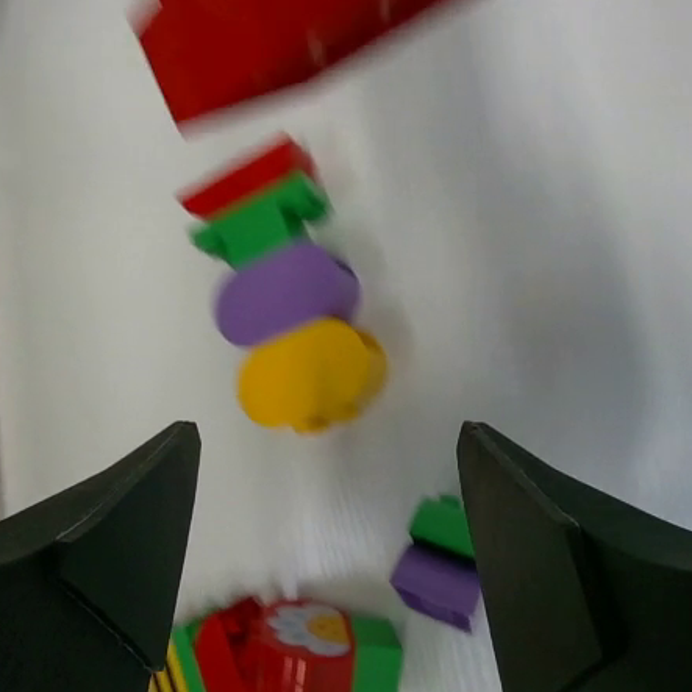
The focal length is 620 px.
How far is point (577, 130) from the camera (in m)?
0.266
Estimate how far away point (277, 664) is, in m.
0.231
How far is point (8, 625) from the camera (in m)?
0.064
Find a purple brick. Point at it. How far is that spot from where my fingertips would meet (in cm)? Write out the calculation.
Where the fingertips would meet: at (326, 442), depth ≈ 14.9 cm
Purple brick: at (436, 586), depth ≈ 21.6 cm
Ahead = object depth - fingertip depth = 21.6 - 14.9 = 6.7 cm
Right of the fingertips ≈ 3.8 cm
Down from the fingertips ≈ 6.1 cm
Total distance = √(ahead² + right² + down²) = √(6.7² + 3.8² + 6.1²) = 9.8 cm
